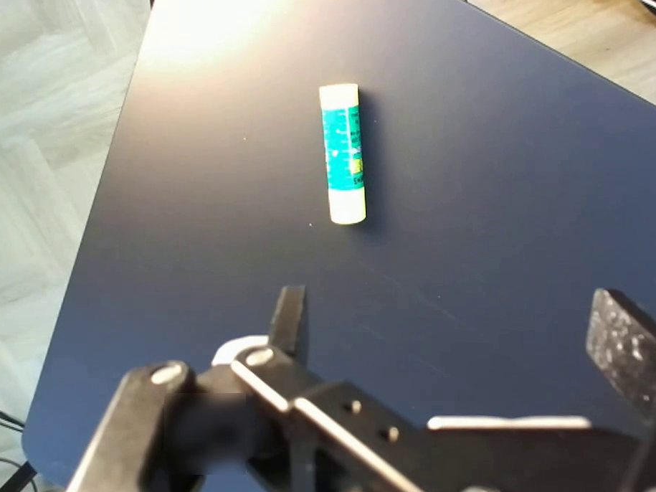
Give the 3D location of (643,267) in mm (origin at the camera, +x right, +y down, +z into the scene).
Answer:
(281, 19, 455)

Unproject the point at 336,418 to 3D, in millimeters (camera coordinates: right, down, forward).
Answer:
(2, 29, 88)

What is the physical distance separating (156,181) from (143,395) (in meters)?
0.449

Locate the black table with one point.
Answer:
(502, 225)

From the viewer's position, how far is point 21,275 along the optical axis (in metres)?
1.596

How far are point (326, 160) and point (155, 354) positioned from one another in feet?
1.010

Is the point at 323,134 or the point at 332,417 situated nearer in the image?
the point at 332,417

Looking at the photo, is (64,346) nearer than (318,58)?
No

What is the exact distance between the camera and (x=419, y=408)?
0.551 metres

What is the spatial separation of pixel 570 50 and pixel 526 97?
0.838 metres

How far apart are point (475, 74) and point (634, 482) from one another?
0.407 meters

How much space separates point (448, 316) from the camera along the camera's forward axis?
50.8cm

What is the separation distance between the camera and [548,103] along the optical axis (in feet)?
1.393

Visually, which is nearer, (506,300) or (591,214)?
(591,214)

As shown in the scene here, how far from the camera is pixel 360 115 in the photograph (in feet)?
1.510

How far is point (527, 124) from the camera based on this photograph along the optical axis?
1.424ft

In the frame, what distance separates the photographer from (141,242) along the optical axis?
54.8 cm

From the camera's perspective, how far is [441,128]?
45.0 cm
